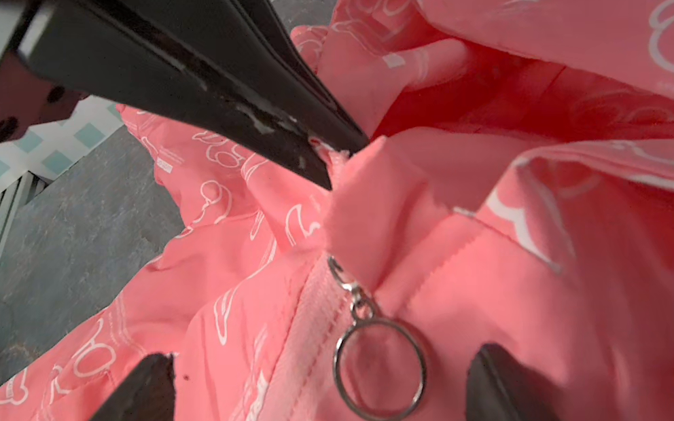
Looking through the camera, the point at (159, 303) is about 26.8 cm away.
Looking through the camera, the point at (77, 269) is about 43.3 cm away.
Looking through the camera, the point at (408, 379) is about 11.9 cm away.
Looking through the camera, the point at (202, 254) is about 27.2 cm away.
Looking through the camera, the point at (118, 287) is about 38.2 cm away.
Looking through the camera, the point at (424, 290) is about 12.4 cm away.
